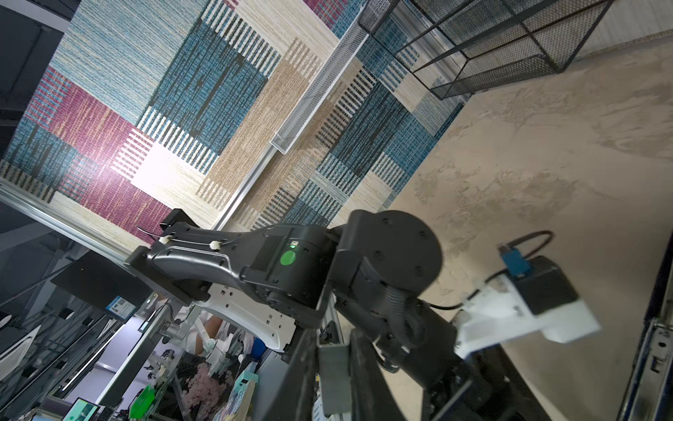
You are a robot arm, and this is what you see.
(1) Which sits in front relative to the camera, the surface at x=178, y=249 or the surface at x=344, y=81?
Solution: Comparing the surface at x=178, y=249 and the surface at x=344, y=81, the smaller distance from the camera belongs to the surface at x=178, y=249.
(2) What's the depth to the surface at x=502, y=149 in meters?
Solution: From where the picture was taken, the surface at x=502, y=149 is about 0.482m away.
(3) Guess how far the surface at x=174, y=102 is from the lens. Use meters.
Solution: Measured from the camera, the surface at x=174, y=102 is 0.656m away.
(4) how far is the surface at x=374, y=187 from the surface at x=344, y=81 in real life
Use meters.
Solution: distance from the surface at x=344, y=81 to the surface at x=374, y=187 is roughly 0.322m
(5) What's the range from the camera to the surface at x=374, y=187 in meters?
Solution: Relative to the camera, the surface at x=374, y=187 sits at a depth of 0.804m.
